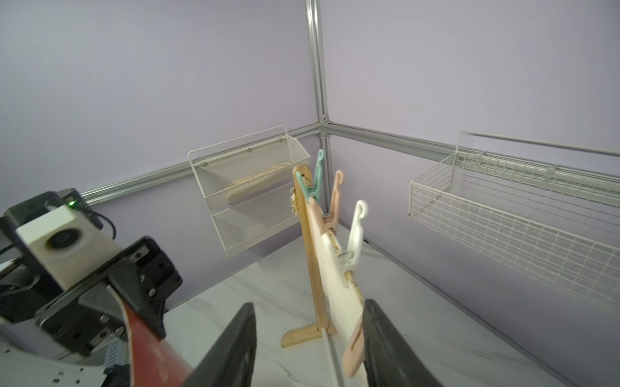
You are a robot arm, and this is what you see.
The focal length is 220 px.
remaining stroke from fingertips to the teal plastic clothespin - 204mm.
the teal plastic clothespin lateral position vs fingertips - Right 4mm.
